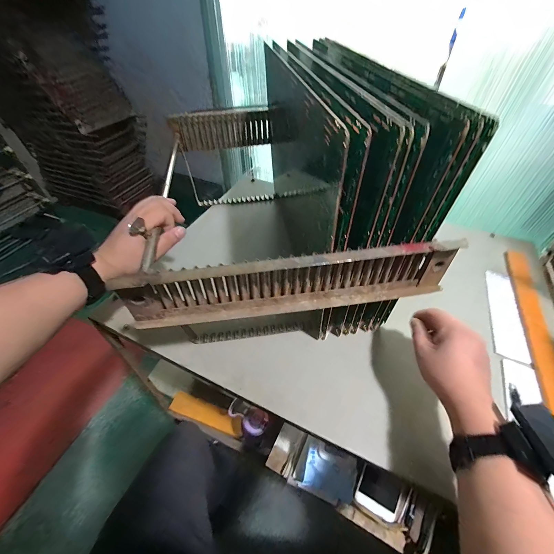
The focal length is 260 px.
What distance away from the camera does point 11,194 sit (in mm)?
1961

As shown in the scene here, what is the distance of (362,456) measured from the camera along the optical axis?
13.77 inches

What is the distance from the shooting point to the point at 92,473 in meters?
1.03

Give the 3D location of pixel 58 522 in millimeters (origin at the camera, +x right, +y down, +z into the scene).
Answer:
(-770, 865, 925)

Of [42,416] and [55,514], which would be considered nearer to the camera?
[55,514]

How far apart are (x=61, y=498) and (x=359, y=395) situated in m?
1.25

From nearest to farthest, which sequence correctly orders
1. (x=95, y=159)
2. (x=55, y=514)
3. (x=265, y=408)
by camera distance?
(x=265, y=408), (x=55, y=514), (x=95, y=159)

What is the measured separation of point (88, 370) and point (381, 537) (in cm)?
120.9

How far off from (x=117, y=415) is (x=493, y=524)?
1.34 meters

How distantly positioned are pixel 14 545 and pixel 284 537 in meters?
0.90

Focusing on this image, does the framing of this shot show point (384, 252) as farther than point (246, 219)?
No

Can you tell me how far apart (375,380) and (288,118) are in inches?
25.21

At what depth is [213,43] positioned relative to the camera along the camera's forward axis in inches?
49.26

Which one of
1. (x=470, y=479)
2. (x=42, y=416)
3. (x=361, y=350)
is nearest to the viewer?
(x=470, y=479)

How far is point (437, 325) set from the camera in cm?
34.3

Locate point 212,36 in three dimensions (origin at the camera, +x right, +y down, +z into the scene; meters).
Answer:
(-0.302, -1.124, 1.231)

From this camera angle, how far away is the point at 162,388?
943mm

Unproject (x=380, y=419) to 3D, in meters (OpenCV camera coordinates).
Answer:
(0.148, 0.204, 0.374)

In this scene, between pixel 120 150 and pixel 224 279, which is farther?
pixel 120 150

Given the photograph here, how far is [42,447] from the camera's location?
1036mm

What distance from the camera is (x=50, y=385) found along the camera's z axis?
1.04 metres

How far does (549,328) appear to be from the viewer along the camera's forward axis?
1.554 ft

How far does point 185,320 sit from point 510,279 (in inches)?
25.18
